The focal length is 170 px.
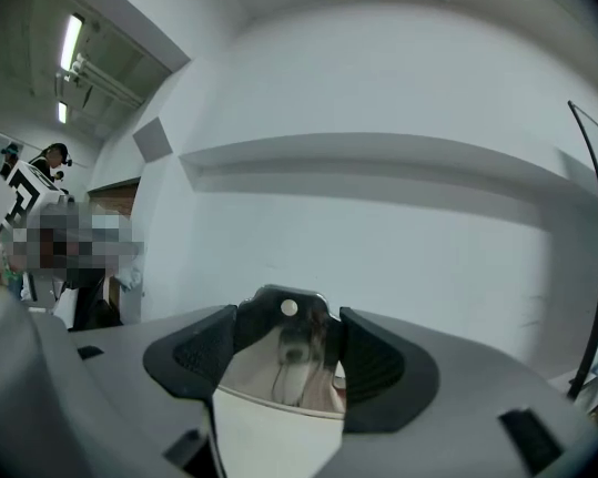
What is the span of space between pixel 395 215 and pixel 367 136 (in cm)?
26.0

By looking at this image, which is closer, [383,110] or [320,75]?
[383,110]

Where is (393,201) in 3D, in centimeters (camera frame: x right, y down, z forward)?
(31.2, -12.0, 50.4)

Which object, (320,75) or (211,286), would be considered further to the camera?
(211,286)

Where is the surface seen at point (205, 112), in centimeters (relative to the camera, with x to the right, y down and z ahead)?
(-47.7, -64.5, 64.9)

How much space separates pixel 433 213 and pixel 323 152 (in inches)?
16.70

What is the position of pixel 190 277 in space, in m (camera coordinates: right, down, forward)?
(-0.555, 0.208, 0.760)

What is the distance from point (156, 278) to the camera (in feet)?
2.218

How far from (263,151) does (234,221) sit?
32.0 cm

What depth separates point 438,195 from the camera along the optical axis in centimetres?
45.4

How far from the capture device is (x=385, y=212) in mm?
510

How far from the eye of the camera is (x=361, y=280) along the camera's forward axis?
51.8cm

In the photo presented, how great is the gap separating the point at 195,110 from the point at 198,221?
62.4cm

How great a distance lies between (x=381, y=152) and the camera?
0.470 metres

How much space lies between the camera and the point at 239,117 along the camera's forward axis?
0.559 metres

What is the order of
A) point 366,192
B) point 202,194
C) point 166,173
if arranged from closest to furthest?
point 366,192
point 166,173
point 202,194

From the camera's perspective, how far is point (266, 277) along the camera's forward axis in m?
0.623

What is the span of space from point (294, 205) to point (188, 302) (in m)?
0.739

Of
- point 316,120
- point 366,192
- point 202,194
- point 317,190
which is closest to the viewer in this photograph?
point 316,120

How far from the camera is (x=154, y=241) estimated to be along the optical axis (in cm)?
64.8

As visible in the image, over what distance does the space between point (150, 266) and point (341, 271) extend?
0.855m

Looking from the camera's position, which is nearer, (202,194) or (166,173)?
(166,173)

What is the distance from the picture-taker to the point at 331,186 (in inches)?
22.62
